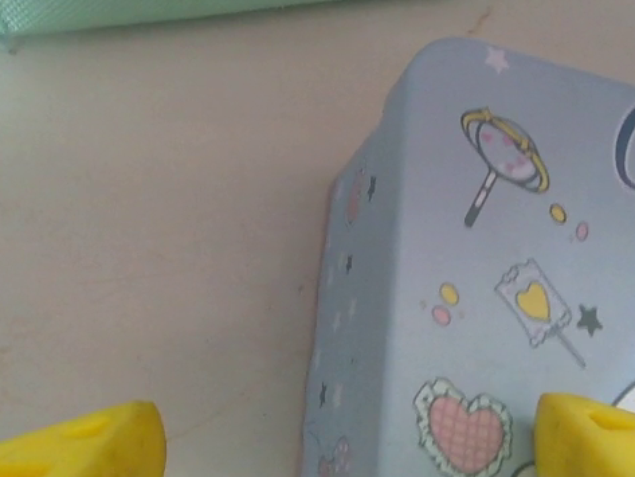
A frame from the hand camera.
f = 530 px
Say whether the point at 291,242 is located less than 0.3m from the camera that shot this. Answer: yes
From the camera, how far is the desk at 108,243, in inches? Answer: 6.1
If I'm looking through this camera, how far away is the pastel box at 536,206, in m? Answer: 0.102
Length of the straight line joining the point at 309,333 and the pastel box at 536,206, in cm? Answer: 8.2
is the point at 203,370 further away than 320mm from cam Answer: no
